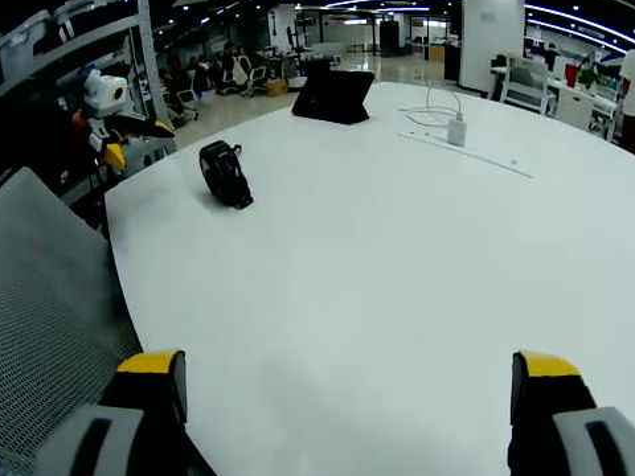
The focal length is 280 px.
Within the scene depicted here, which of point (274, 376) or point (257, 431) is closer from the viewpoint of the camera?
point (257, 431)

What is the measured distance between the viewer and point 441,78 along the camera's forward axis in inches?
170.35

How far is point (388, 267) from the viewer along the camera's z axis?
28.4 cm

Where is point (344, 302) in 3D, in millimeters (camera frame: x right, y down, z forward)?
(25, 61, 259)

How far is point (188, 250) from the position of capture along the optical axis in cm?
34.3

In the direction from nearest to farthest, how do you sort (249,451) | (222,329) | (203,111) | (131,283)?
1. (249,451)
2. (222,329)
3. (131,283)
4. (203,111)

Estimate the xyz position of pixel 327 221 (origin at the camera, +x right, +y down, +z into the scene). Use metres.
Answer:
(0.013, -0.021, 0.356)

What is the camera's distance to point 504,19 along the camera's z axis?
293.3 cm

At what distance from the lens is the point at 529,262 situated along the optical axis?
0.26 m

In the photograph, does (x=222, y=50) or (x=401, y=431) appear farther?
(x=222, y=50)

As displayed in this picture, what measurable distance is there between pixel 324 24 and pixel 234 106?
3094mm

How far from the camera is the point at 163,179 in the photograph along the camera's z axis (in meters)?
0.54

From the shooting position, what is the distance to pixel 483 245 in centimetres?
28.8

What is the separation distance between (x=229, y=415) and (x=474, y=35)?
5814 mm

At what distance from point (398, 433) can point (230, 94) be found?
5.99 metres

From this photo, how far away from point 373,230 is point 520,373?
259mm

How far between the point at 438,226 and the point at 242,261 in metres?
0.24

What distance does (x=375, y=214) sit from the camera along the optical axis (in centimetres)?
35.5

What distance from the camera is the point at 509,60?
196.0 cm

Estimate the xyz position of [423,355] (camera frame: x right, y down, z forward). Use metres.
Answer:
(0.086, 0.098, 0.205)

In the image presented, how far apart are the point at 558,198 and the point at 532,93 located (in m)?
2.66

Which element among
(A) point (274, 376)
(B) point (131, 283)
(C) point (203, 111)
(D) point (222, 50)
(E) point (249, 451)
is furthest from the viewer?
(D) point (222, 50)

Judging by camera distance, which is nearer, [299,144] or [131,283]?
[131,283]
